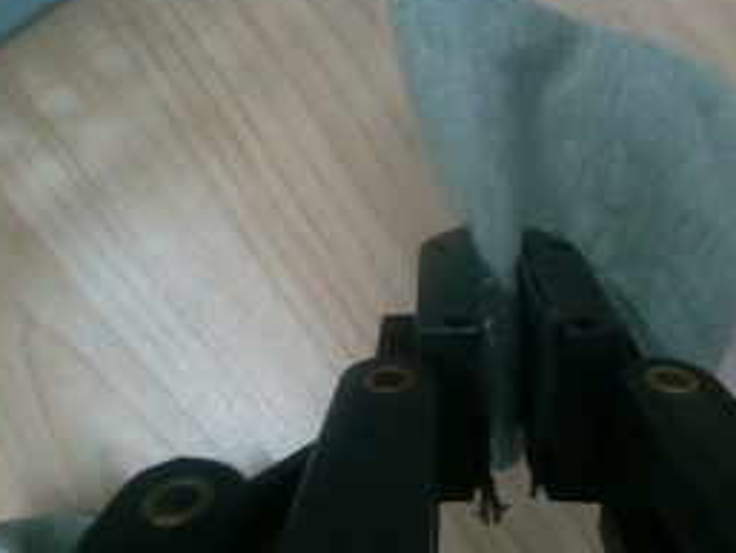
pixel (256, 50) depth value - 13.7 centimetres
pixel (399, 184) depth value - 13.1 centimetres
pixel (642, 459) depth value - 6.4 centimetres
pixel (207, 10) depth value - 13.9 centimetres
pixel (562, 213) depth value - 11.5 centimetres
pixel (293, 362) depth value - 13.0 centimetres
